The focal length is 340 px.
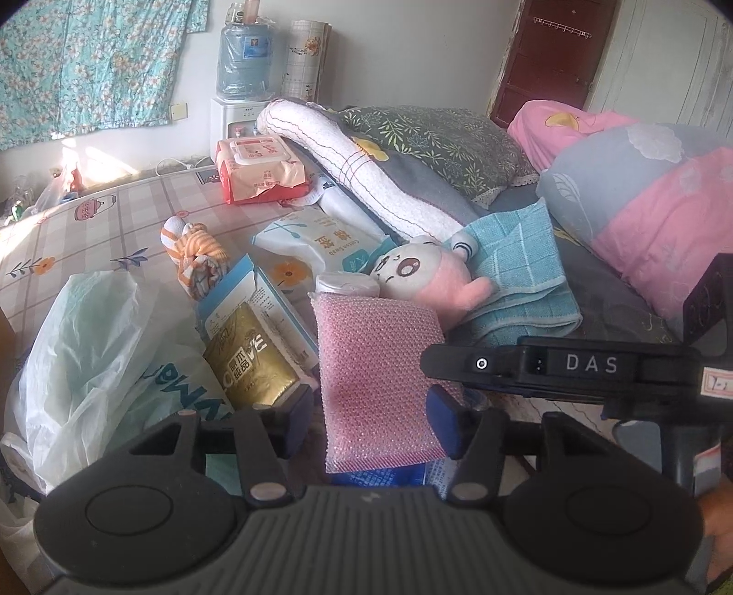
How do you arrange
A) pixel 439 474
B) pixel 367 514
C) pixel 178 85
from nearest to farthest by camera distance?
pixel 367 514
pixel 439 474
pixel 178 85

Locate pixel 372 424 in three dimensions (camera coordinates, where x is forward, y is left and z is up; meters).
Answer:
(0.171, -0.001, -0.058)

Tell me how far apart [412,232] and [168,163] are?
173.6 cm

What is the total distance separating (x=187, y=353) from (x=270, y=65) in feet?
5.427

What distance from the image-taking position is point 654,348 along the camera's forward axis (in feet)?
0.300

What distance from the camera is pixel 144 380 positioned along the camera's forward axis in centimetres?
14.9

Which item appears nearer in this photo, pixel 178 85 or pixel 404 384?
pixel 404 384

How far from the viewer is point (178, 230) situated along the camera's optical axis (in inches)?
12.74

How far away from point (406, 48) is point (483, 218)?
2.083m

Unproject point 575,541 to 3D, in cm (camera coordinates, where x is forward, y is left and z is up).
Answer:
(4.1, -3.5, -3.9)

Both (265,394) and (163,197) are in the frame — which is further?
(163,197)

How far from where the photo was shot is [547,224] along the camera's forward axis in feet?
0.878

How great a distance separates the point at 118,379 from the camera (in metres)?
0.131

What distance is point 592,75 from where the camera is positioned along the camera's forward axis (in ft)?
5.192

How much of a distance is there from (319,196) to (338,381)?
34.0 cm

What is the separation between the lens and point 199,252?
0.293 metres

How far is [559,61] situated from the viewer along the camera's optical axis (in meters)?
1.723

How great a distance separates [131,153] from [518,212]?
1.852m

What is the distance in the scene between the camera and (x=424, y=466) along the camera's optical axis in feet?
0.624

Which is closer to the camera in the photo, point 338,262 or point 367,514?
point 367,514

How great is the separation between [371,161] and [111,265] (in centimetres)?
34.3

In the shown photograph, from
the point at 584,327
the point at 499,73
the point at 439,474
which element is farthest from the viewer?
the point at 499,73

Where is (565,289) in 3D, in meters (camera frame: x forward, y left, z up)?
(0.285, -0.182, 0.022)
